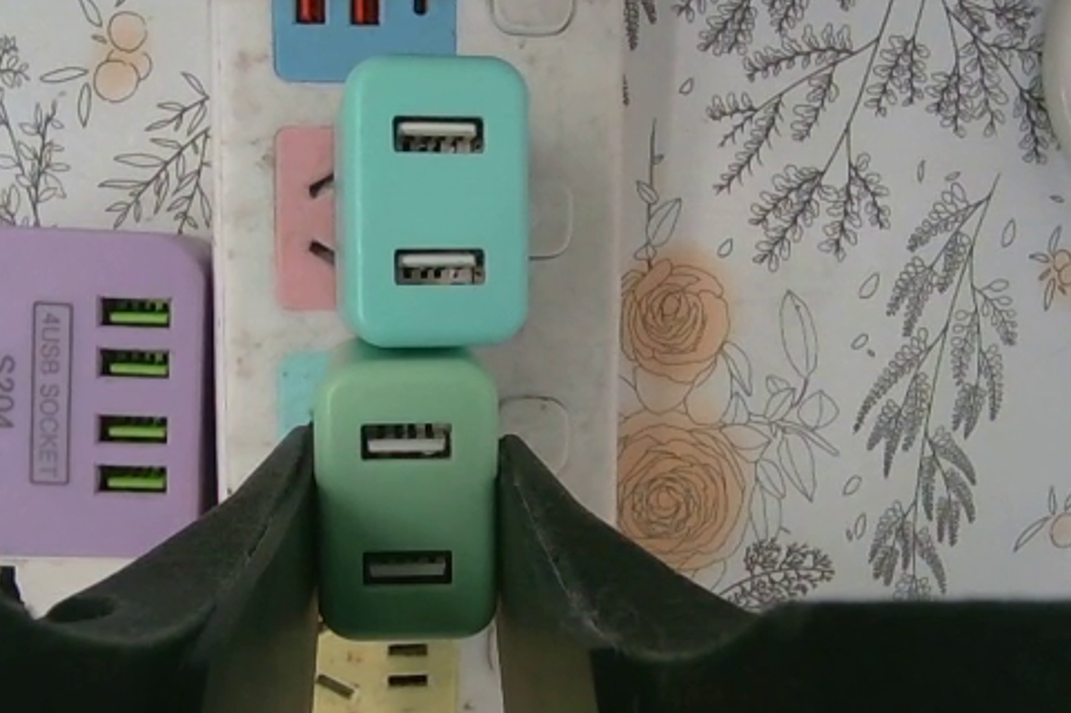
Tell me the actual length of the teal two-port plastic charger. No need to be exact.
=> 4 centimetres.
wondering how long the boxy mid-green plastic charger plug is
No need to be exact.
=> 4 centimetres.
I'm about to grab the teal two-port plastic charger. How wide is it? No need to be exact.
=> 3 centimetres.
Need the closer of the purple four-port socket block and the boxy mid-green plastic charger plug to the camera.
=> The boxy mid-green plastic charger plug.
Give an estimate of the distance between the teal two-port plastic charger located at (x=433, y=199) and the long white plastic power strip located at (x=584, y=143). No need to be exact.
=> 6 centimetres.
